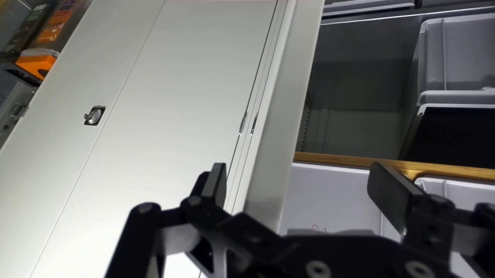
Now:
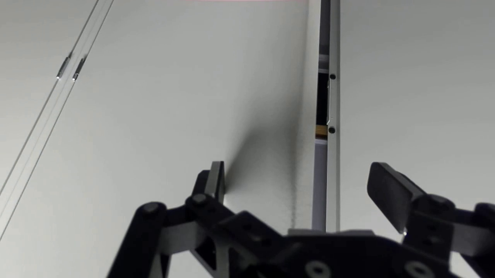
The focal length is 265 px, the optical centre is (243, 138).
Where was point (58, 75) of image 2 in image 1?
[239, 131]
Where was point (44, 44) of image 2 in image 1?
[225, 107]
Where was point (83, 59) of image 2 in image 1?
[256, 117]
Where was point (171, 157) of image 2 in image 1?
[345, 204]
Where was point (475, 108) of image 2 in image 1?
out of view
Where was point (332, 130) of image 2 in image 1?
out of view
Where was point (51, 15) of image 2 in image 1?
[227, 82]
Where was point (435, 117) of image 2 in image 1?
out of view
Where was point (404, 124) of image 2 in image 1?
out of view
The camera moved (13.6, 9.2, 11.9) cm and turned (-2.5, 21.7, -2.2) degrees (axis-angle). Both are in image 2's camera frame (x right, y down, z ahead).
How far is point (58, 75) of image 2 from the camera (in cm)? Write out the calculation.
Same point in image 1: (239, 131)
Lens distortion: small
Corrected for the turn = (239, 131) rotated by (2.5, -21.7, 2.2) degrees = (133, 116)
Parallax in x = 133 − 58 = 75 px
Pixels from centre = 133 − 243 = -110 px
Depth = (focal length × move right − pixels from centre × move ahead) / parallax = (265 × 13.6 − (-110) × 11.9) / 75 = (3604 − (-1309)) / 75 = 4913 / 75 = 65.5 cm
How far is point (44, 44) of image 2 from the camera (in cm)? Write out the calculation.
Same point in image 1: (225, 107)
Lens distortion: small
Corrected for the turn = (225, 107) rotated by (2.5, -21.7, 2.2) degrees = (117, 88)
Parallax in x = 117 − 44 = 73 px
Pixels from centre = 117 − 243 = -126 px
Depth = (focal length × move right − pixels from centre × move ahead) / parallax = (265 × 13.6 − (-126) × 11.9) / 73 = (3604 − (-1499.4)) / 73 = 5103.4 / 73 = 69.9 cm
